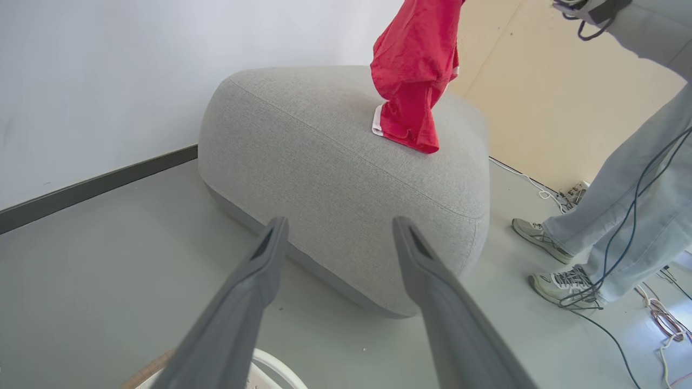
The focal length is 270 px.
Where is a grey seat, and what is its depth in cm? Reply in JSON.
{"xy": [335, 152], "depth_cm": 40.0}
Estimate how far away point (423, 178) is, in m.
0.389
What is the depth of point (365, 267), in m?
0.435
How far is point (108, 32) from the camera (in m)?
0.417
